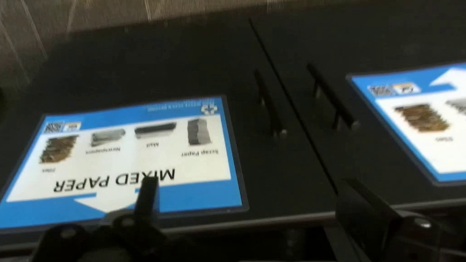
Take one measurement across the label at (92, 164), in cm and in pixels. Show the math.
True size ≈ 27.8 cm
Opposite edges: (17, 171), (232, 152)
Apparent size = √((232 − 17)² + (171 − 152)²) = 216 px
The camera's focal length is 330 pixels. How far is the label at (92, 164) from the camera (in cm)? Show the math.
Distance from the camera = focal length × true size / apparent size = 330 × 27.8 / 216 = 42.5 cm
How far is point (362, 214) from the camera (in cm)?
13.8
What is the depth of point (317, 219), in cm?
32.5
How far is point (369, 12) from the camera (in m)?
0.697
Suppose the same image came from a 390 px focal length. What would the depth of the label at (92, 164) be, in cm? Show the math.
Distance from the camera = focal length × true size / apparent size = 390 × 27.8 / 216 = 50.2 cm
